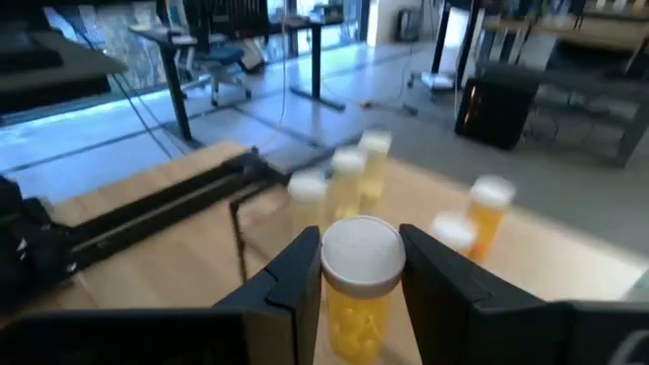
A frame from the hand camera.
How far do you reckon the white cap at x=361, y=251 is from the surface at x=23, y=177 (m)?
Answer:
~2.82 metres
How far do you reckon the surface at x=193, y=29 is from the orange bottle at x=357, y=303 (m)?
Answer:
~2.32 metres
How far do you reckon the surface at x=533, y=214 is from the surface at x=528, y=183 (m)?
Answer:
~0.35 metres
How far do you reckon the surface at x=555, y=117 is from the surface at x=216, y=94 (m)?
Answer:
~3.23 metres
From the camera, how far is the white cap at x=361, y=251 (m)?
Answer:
~0.10 metres
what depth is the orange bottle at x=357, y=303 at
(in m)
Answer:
~0.10 metres
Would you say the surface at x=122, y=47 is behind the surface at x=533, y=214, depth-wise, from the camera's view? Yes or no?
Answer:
yes
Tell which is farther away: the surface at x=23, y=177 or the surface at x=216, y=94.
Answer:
the surface at x=216, y=94
